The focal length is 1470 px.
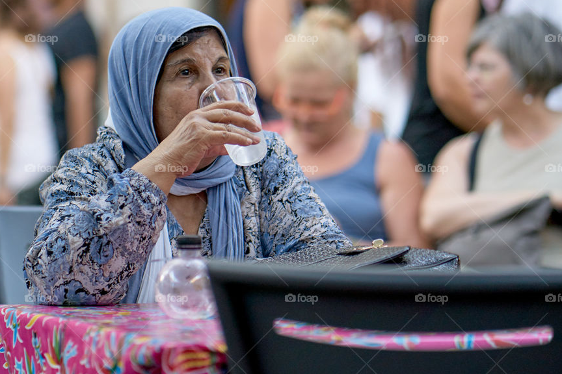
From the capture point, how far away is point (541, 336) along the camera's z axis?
1467 mm

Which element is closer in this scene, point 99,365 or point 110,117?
point 99,365

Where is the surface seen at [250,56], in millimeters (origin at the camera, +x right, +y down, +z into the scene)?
(-159, -684, 7706)

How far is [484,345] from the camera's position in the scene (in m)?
1.48

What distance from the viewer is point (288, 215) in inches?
142

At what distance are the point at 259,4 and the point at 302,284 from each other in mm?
6350

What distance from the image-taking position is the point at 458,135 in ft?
22.6

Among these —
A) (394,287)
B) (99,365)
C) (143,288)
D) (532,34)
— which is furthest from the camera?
(532,34)

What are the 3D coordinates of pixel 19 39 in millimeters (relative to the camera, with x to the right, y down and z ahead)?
(-1495, -847, 8412)

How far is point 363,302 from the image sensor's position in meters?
1.45

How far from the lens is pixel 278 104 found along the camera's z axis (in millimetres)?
6737

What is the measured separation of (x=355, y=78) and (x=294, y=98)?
29 cm

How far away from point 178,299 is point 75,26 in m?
6.40

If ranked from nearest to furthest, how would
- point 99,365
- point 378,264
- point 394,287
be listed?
point 394,287 < point 99,365 < point 378,264

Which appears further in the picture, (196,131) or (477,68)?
(477,68)

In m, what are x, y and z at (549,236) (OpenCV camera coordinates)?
(1.04, 0.19, 5.69)

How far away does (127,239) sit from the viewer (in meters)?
2.89

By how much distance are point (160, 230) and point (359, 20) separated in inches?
202

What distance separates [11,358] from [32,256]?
0.28m

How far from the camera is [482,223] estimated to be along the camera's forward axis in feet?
19.0

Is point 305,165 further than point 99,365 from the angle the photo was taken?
Yes

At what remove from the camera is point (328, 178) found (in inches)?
253

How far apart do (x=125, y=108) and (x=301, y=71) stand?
2907 mm
